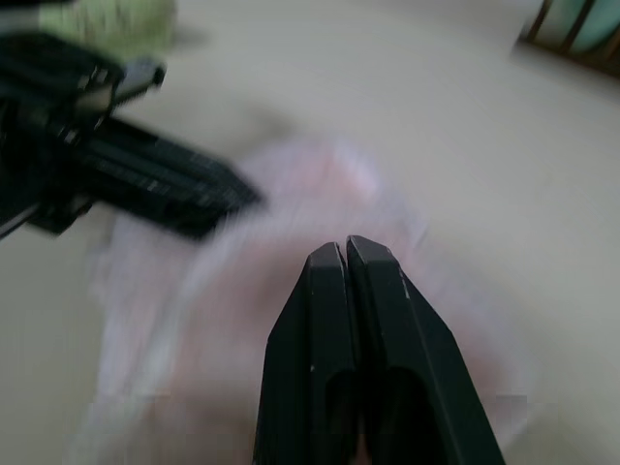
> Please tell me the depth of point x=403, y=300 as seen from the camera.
About 2.7 inches
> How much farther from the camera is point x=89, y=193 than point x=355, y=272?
About 1.8 inches
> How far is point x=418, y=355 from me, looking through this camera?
About 2.3 inches
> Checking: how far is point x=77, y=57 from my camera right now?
About 4.8 inches
